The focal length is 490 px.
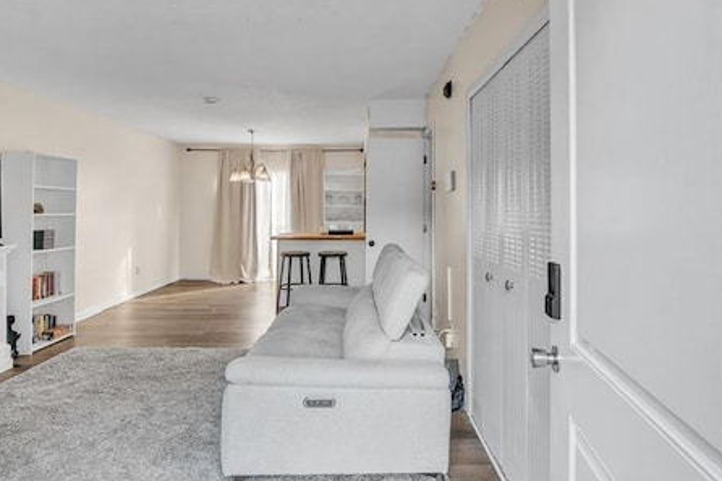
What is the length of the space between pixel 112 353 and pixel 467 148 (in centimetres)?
339

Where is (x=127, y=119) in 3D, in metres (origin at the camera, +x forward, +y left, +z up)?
(5.80, 2.77, 1.45)

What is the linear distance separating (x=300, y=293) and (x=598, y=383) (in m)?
3.14

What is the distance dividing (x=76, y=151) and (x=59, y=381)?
2792mm

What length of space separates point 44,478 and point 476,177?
256 cm

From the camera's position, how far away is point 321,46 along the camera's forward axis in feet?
10.6

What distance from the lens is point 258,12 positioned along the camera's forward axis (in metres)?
2.69

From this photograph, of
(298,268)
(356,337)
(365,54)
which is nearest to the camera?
(356,337)

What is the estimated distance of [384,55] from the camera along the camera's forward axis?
3419mm

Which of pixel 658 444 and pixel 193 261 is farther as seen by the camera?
pixel 193 261

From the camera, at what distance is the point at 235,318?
563 centimetres

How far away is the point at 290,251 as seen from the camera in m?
6.25

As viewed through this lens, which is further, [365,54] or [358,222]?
[358,222]

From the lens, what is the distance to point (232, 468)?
2028mm

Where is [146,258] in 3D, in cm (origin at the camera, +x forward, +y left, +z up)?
(716, 313, -25)

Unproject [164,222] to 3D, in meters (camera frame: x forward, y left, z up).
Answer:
(7.73, 3.10, 0.29)

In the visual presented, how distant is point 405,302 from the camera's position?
2134 millimetres

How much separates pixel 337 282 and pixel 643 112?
580 centimetres

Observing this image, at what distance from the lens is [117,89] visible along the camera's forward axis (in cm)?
443

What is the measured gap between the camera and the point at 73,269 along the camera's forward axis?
189 inches

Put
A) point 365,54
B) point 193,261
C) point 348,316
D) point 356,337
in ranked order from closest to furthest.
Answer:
point 356,337
point 348,316
point 365,54
point 193,261

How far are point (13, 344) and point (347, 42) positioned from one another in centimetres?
360

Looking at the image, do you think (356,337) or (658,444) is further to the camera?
(356,337)
